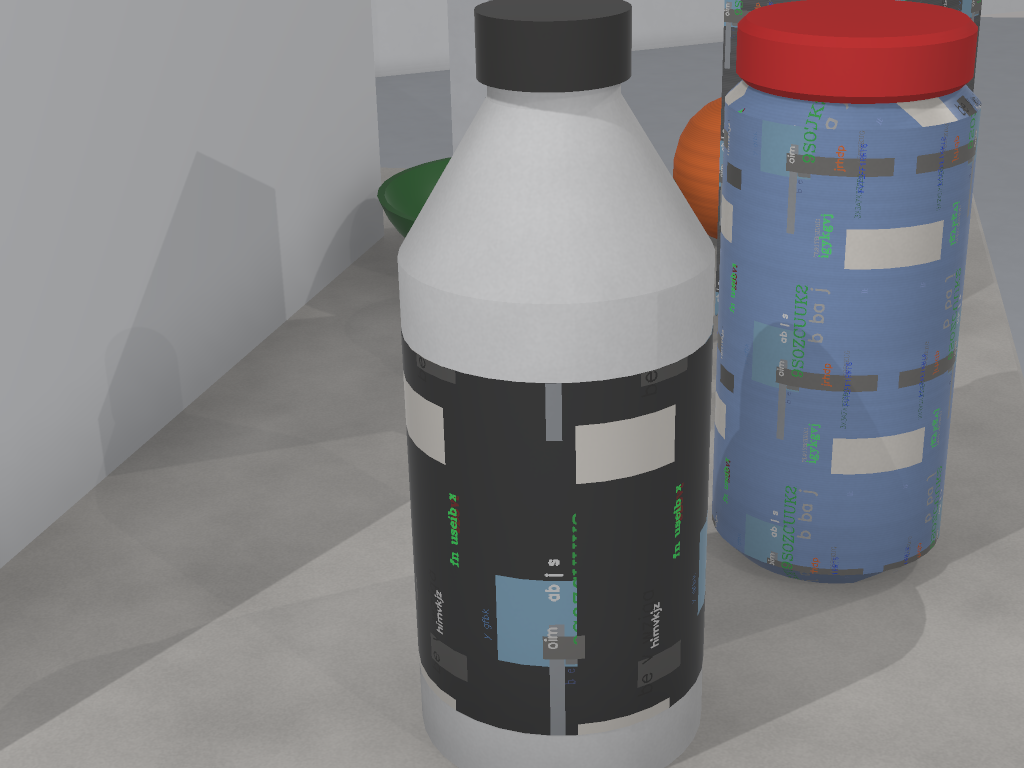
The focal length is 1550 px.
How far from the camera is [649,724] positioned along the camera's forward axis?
1.071ft

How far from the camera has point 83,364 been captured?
1.485ft

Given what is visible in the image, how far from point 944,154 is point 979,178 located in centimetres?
290.3

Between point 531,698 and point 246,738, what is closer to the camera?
point 531,698

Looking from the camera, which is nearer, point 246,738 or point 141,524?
point 246,738

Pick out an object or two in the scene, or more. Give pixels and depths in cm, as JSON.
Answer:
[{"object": "jar", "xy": [841, 282], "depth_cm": 36.5}]

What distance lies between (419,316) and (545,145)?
0.136ft

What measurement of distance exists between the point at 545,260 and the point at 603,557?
0.203ft

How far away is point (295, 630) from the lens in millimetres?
388

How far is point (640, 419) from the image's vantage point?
297mm

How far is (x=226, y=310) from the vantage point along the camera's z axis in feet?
1.774

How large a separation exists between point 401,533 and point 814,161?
0.158m

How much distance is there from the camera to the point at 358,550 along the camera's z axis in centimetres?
42.5

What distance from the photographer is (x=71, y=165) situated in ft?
1.434

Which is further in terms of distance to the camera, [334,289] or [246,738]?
[334,289]

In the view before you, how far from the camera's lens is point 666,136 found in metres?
3.482

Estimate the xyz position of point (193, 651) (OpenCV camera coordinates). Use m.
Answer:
(-0.078, 0.066, 0.381)

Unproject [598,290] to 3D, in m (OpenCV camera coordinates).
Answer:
(0.016, -0.017, 0.284)
